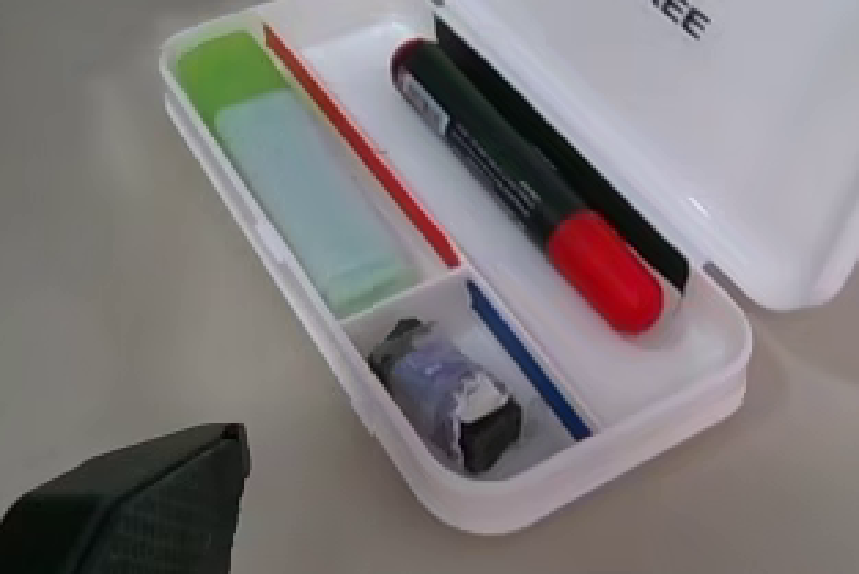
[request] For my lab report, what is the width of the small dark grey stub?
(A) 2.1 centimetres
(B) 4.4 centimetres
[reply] (A) 2.1 centimetres
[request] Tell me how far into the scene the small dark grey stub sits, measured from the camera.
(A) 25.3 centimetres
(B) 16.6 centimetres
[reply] (A) 25.3 centimetres
